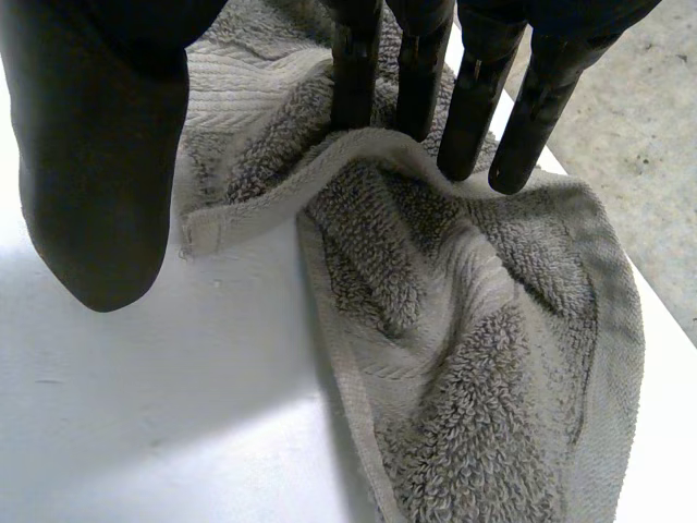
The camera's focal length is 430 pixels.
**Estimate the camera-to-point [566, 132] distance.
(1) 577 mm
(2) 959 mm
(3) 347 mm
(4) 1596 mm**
(1) 577 mm

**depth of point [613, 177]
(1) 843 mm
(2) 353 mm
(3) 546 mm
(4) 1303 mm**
(3) 546 mm

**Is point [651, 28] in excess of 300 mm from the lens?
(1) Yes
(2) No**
(1) Yes

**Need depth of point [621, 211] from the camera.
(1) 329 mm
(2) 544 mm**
(2) 544 mm

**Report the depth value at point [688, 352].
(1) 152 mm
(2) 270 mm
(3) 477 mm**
(3) 477 mm

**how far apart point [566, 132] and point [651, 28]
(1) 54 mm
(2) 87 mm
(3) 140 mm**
(3) 140 mm

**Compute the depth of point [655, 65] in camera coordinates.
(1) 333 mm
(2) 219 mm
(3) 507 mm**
(3) 507 mm

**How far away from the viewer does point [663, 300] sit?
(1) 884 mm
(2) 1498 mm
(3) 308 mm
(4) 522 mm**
(4) 522 mm

